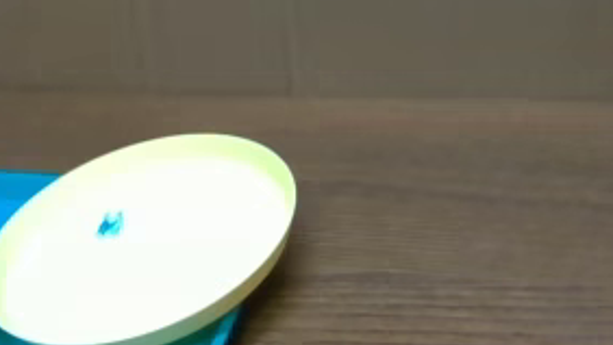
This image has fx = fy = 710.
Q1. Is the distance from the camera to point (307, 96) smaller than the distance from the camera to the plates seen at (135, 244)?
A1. no

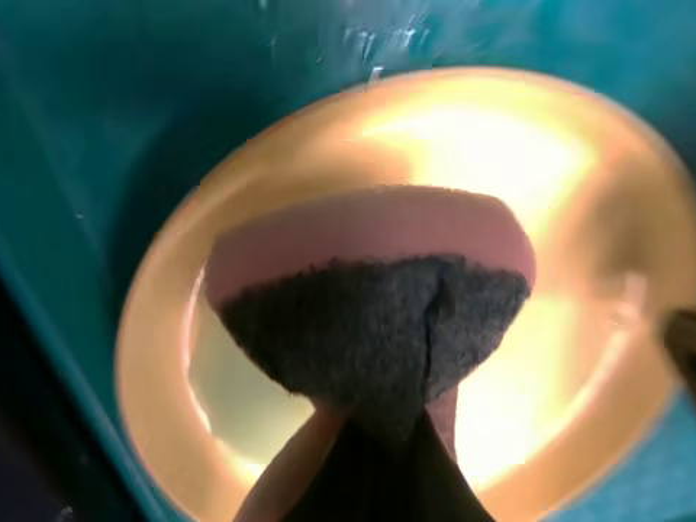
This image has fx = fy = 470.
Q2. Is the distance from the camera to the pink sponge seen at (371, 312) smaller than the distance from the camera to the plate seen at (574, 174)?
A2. yes

